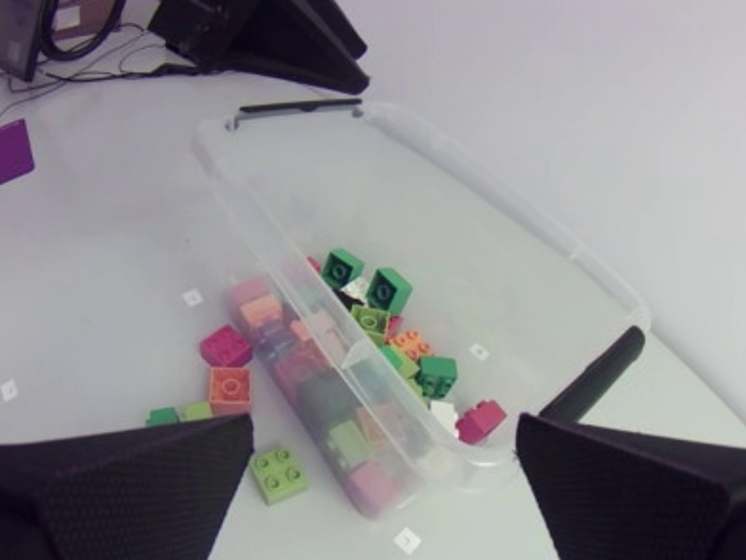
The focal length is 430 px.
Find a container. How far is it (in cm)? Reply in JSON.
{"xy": [351, 180], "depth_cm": 39.5}
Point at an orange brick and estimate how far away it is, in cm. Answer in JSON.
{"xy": [227, 380], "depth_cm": 30.7}
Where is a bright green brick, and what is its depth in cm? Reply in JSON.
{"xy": [278, 471], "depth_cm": 27.4}
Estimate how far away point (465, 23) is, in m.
0.547
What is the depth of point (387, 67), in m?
0.678
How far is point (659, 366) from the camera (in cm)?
49.1
